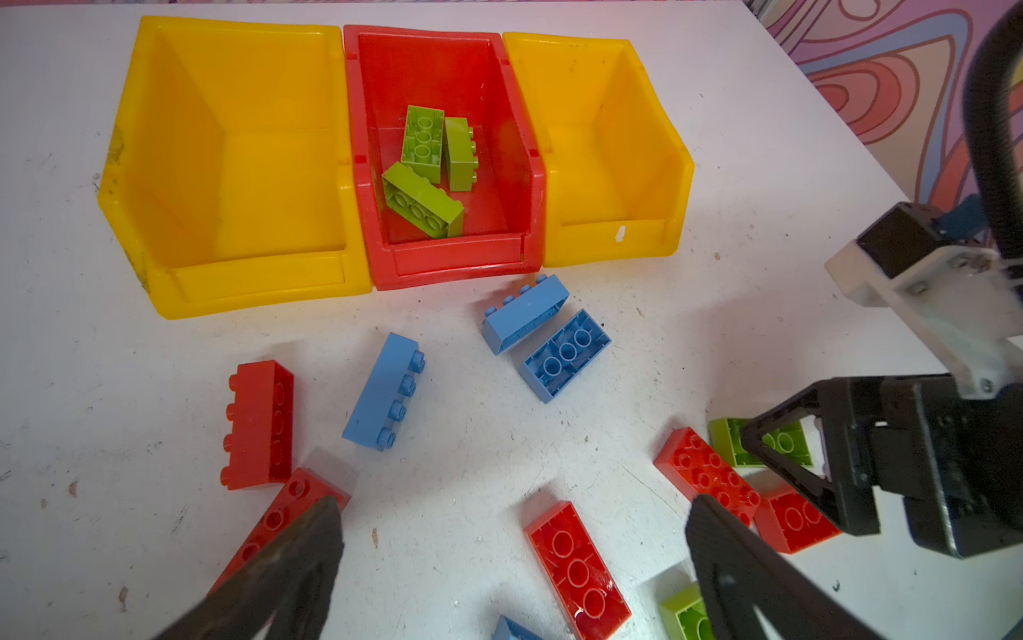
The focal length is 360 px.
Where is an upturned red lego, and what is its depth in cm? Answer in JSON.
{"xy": [575, 565], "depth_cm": 20.8}
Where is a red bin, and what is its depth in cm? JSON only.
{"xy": [443, 62], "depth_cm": 29.1}
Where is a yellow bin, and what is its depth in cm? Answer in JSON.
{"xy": [184, 183], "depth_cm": 23.7}
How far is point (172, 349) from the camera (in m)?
0.23
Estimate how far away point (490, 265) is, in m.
0.26
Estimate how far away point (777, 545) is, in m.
0.24
